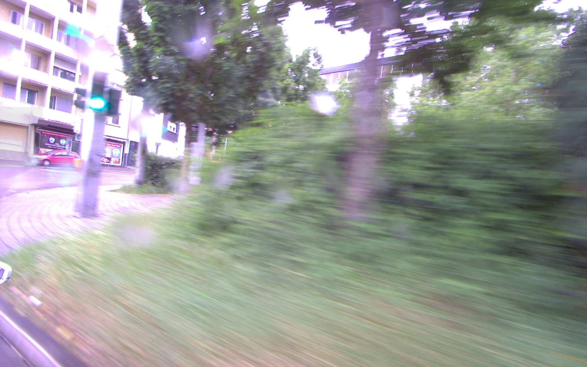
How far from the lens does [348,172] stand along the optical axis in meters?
3.05

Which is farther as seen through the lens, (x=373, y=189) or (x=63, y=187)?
(x=63, y=187)

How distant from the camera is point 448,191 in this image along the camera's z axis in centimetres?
308

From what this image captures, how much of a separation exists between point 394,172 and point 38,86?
3448 cm

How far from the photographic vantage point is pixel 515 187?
118 inches

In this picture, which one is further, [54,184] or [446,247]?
[54,184]

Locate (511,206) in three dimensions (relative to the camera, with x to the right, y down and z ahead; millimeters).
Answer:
(2037, 138, 2830)

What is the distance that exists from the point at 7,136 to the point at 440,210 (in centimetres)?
4071

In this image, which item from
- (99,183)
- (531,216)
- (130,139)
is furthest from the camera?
(130,139)

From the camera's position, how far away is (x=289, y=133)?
157 inches

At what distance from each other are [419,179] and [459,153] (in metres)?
0.53

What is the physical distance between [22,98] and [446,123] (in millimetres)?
35251

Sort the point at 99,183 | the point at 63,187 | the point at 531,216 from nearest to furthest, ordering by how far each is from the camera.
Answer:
the point at 531,216, the point at 99,183, the point at 63,187

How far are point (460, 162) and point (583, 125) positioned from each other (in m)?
1.01

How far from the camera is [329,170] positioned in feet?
10.2

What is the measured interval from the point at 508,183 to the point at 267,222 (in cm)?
227

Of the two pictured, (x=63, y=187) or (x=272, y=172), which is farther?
(x=63, y=187)

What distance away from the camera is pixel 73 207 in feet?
25.4

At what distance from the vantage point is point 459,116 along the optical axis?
3.05 meters

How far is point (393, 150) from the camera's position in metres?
3.35

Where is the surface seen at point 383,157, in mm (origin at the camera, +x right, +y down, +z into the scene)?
(928, -341, 3170)

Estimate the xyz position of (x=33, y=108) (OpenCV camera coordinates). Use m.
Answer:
(-22.68, -6.96, 26.14)

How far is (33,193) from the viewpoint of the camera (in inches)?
409
